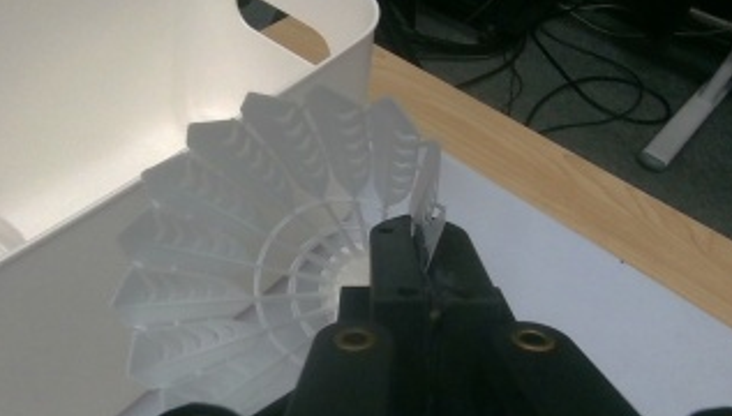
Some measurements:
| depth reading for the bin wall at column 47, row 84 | 30 cm |
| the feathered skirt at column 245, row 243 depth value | 16 cm |
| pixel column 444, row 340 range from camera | 8 cm |
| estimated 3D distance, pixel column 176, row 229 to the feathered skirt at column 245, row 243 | 2 cm |
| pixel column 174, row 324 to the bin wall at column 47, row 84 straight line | 23 cm |
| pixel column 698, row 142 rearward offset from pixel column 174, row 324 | 123 cm |
